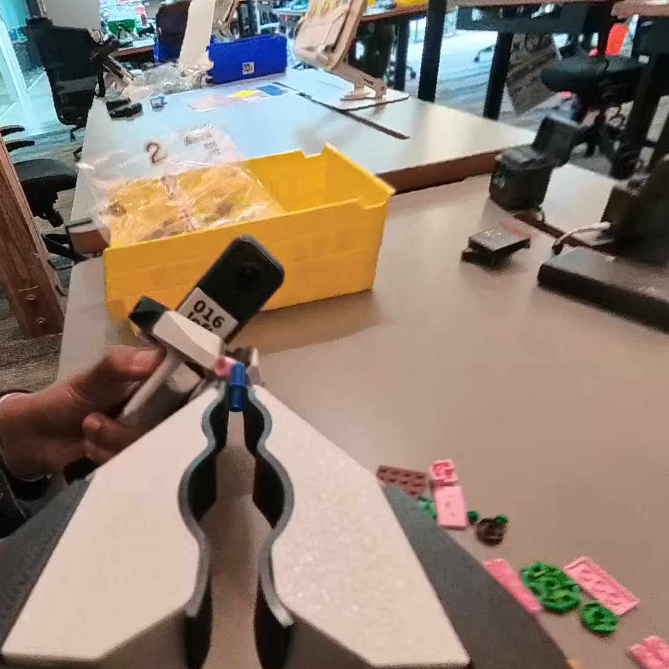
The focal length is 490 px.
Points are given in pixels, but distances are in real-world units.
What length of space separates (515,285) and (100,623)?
0.562 metres

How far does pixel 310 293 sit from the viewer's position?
0.550 m

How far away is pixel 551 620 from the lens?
10.23 inches

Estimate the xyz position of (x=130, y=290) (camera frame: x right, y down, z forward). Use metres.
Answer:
(-0.205, -0.043, 0.469)

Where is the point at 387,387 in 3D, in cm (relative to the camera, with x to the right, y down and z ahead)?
(3.9, 4.9, 42.9)

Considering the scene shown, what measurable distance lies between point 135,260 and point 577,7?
2468 millimetres

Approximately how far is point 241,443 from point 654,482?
27.3cm

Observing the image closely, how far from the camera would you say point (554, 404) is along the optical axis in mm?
410

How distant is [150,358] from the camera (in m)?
0.242

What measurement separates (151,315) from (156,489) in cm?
19.5

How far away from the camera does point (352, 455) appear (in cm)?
36.1

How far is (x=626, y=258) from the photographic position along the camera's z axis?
0.563m

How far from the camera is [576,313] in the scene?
1.716 ft

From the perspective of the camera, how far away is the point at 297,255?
1.690 ft

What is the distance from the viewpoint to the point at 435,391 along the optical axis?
1.390 feet

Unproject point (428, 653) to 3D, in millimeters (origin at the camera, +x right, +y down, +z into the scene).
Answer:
(12, 42, 61)
